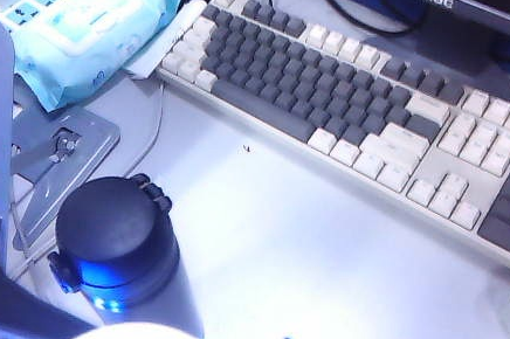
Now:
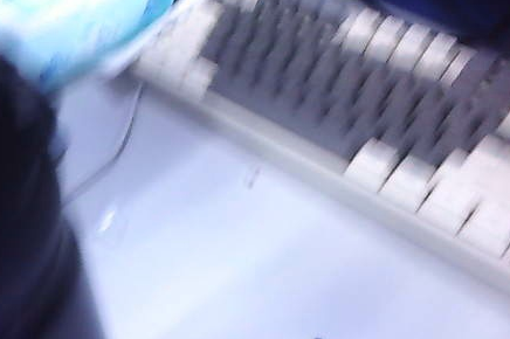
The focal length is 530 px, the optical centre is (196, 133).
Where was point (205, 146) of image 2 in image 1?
[213, 130]
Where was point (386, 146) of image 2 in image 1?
[330, 129]
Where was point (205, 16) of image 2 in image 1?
[203, 34]
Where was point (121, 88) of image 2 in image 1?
[148, 85]
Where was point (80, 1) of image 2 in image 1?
[111, 26]
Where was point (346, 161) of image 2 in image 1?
[307, 139]
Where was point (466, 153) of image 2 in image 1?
[379, 131]
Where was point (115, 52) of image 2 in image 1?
[140, 56]
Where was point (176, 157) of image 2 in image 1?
[194, 139]
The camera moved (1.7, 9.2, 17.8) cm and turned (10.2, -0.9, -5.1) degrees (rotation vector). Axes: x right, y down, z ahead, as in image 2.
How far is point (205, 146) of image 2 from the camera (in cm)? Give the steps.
Match in image 1: (213, 130)
Lens distortion: small
Corrected for the turn = (213, 130) rotated by (-10.2, 0.9, 5.1) degrees = (218, 227)
Disparity in y = 227 − 146 = 81 px
Pixels from centre = 227 − 133 = 94 px
Depth = (focal length × move down − pixels from centre × move ahead) ÷ disparity = (530 × 9.2 − 94 × 17.8) ÷ 81 = (4876 − 1673.2) ÷ 81 = 3202.8 ÷ 81 = 39.5 cm
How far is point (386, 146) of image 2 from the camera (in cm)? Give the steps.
Match in image 1: (330, 129)
Lens distortion: small
Corrected for the turn = (330, 129) rotated by (-10.2, 0.9, 5.1) degrees = (337, 237)
Disparity in y = 237 − 146 = 91 px
Pixels from centre = 237 − 133 = 104 px
Depth = (focal length × move down − pixels from centre × move ahead) ÷ disparity = (530 × 9.2 − 104 × 17.8) ÷ 91 = (4876 − 1851.2) ÷ 91 = 3024.8 ÷ 91 = 33.2 cm
